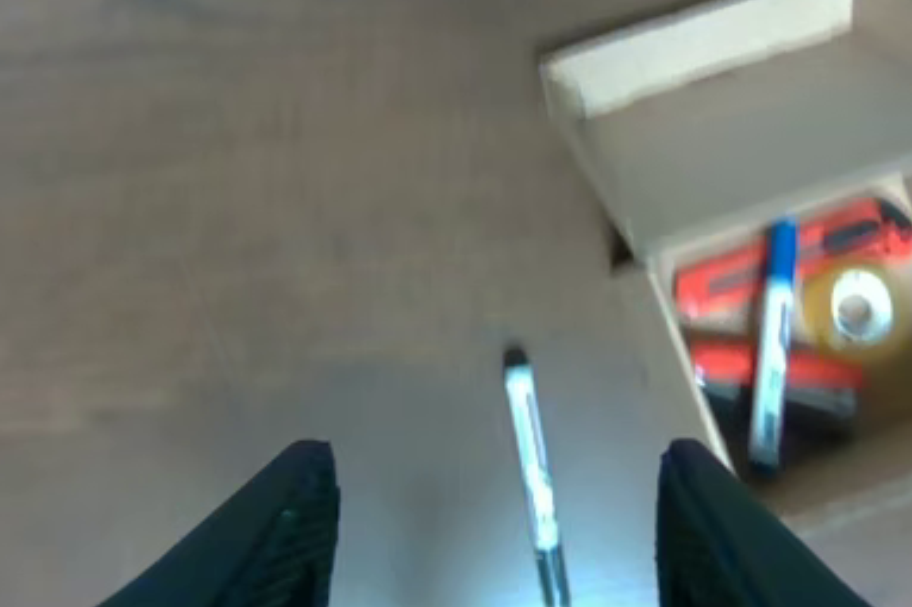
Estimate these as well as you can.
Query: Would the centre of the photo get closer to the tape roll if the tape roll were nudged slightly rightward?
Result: No.
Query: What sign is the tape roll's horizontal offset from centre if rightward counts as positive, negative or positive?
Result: Positive.
